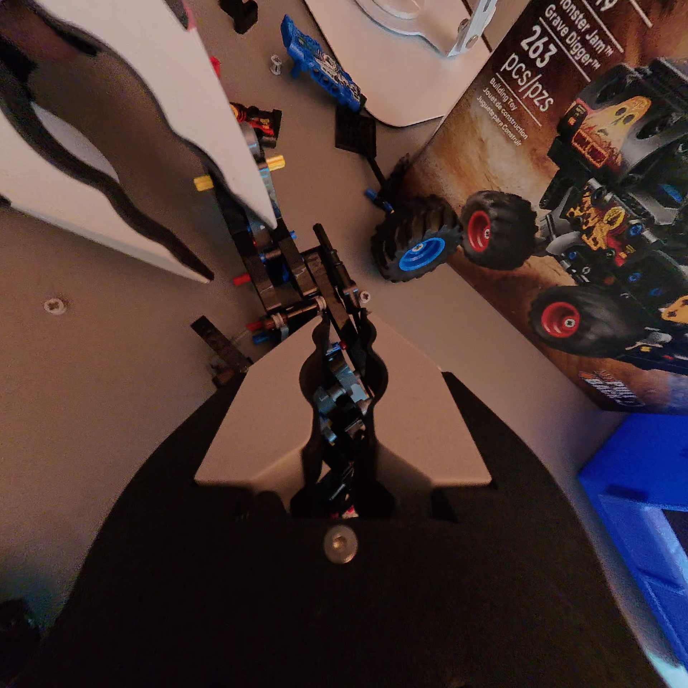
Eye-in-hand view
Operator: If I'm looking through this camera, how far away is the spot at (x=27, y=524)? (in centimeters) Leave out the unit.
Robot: 12.9
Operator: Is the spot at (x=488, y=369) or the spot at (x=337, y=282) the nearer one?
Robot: spot at (x=337, y=282)
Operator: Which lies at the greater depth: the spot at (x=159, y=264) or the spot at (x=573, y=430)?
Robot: spot at (x=573, y=430)
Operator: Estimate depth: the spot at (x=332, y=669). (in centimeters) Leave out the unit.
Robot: 3.7
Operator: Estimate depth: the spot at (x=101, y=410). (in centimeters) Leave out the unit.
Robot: 14.4
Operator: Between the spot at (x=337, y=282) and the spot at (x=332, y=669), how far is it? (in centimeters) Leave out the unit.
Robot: 12.9
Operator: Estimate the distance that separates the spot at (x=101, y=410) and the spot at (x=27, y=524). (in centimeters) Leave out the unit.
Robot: 5.4
